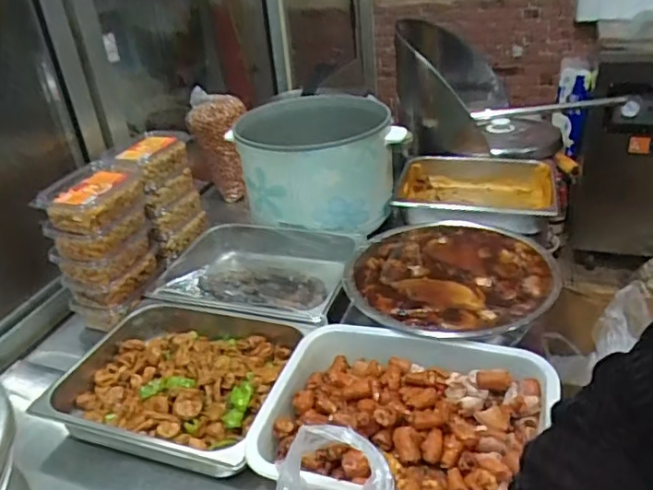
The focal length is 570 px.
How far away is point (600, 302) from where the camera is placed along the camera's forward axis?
1469 mm

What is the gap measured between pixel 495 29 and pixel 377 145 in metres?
1.258

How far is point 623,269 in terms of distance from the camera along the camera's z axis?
2372mm

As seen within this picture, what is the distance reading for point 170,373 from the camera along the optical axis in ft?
2.656

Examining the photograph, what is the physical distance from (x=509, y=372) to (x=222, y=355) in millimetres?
399

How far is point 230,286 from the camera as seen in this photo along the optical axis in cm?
98.2

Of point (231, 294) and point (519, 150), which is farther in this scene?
point (519, 150)

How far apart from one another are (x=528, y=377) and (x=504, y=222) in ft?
1.475

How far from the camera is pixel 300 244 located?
109.3 centimetres

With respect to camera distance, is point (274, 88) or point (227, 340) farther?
point (274, 88)

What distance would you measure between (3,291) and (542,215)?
4.243 feet

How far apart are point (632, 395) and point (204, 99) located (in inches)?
46.78

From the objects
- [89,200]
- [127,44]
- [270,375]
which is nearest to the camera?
[270,375]

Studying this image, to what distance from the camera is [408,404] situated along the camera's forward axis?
687 millimetres

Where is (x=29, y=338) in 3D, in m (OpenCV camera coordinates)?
(-0.528, 0.166, 1.013)

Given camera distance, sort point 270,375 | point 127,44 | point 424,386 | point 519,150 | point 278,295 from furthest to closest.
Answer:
point 127,44 → point 519,150 → point 278,295 → point 270,375 → point 424,386

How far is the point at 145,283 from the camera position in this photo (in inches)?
39.68

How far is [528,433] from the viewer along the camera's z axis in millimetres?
656

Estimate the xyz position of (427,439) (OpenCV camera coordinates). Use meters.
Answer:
(0.113, 0.219, 0.639)

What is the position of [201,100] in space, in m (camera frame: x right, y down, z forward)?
(-0.293, -0.339, 1.340)

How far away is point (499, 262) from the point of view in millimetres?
906

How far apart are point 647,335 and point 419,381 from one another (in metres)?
0.406

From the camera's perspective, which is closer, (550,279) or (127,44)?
(550,279)
